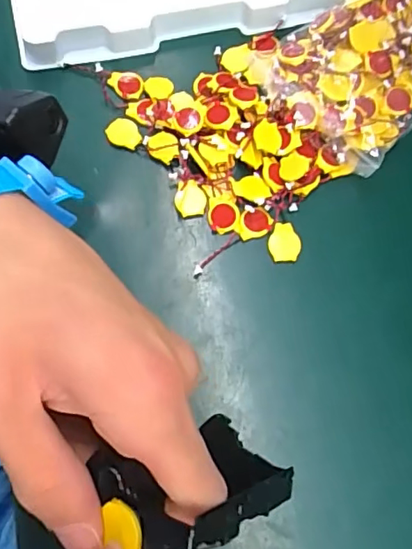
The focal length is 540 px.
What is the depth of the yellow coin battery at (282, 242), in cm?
33.5
